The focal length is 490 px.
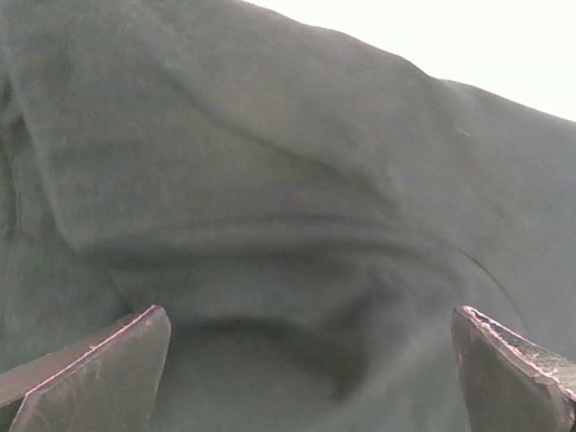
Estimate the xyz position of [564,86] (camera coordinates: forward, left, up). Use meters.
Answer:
(0.193, -0.114, 0.054)

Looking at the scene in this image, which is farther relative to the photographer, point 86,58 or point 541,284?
point 541,284

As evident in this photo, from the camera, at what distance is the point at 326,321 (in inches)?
7.46

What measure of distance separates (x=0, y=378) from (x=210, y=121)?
0.331 feet

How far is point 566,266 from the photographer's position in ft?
0.686

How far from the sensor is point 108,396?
111 mm

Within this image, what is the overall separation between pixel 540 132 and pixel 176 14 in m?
0.147

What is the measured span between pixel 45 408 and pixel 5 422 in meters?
0.010

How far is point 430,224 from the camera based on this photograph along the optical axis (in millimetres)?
191

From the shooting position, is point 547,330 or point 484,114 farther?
point 547,330

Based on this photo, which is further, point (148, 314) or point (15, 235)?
point (15, 235)

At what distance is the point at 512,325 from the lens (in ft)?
0.683

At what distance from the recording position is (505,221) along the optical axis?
0.201 m

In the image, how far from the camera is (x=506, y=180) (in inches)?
7.77

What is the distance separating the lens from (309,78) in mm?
172

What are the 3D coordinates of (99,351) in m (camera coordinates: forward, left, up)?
(0.108, 0.041, -0.029)

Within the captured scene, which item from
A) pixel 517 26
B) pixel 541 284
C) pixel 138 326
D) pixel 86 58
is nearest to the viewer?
pixel 138 326

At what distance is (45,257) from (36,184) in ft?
0.082

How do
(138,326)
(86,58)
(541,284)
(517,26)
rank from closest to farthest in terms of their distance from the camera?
(138,326), (86,58), (517,26), (541,284)

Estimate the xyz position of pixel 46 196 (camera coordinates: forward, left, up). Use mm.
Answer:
(166, 78, 6)

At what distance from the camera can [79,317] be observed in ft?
0.576

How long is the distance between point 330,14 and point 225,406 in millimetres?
151

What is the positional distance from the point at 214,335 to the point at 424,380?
0.304ft
